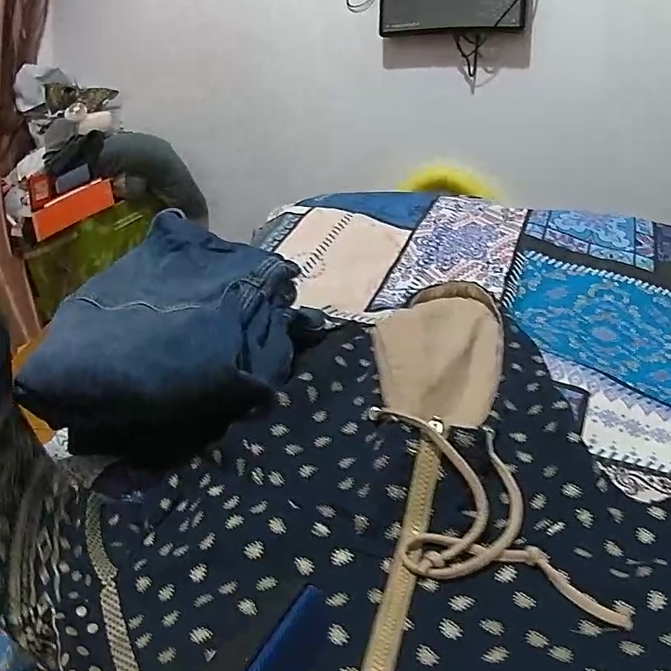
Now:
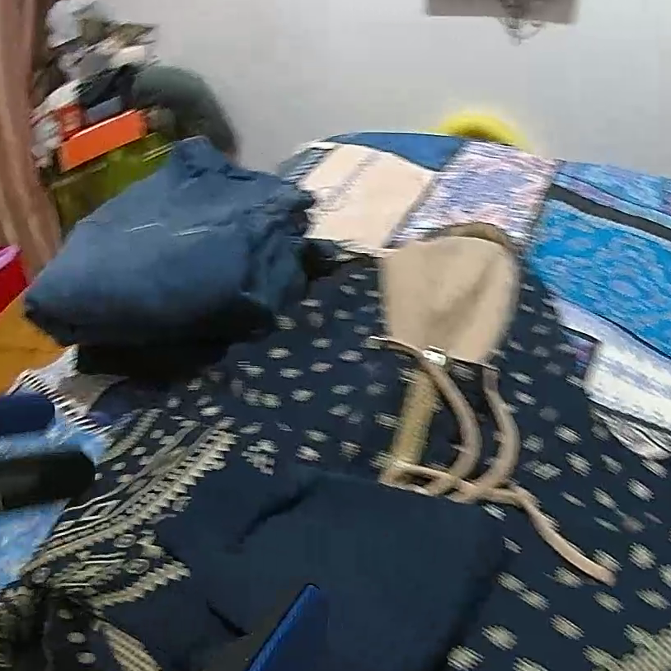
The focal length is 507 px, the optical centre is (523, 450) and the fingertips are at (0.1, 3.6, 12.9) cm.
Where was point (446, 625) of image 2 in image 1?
out of view
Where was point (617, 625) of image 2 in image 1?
[644, 670]
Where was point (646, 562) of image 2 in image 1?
[660, 605]
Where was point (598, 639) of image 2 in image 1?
out of view
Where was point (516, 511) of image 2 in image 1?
[531, 569]
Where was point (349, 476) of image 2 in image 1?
[363, 549]
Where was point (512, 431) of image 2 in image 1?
[515, 491]
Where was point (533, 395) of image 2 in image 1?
[532, 453]
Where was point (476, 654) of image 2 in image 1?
out of view
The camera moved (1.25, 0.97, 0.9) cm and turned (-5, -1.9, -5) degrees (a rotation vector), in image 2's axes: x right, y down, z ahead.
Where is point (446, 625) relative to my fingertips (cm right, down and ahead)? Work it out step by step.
Match in image 1: out of view, so can't triangulate
Estimated depth ≈ 20.6 cm
Right of the camera ≈ -3.3 cm
Down from the camera ≈ 7.5 cm
Offset = (right, down, depth) − fingertips = (-3.3, 7.5, 20.6) − (0.1, 3.6, 12.9) = (-3.4, 3.9, 7.7) cm
Is that point where the fingertips would close? no
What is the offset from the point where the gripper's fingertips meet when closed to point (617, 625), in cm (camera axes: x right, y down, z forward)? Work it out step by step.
Match in image 1: (644, 670)
Lens distortion: too large to triangulate
Estimated depth ≈ 20.2 cm
Right of the camera ≈ 4.0 cm
Down from the camera ≈ 7.4 cm
Offset = (right, down, depth) − fingertips = (4.0, 7.4, 20.2) − (0.1, 3.6, 12.9) = (3.9, 3.8, 7.3) cm
Is that point where the fingertips would close? no
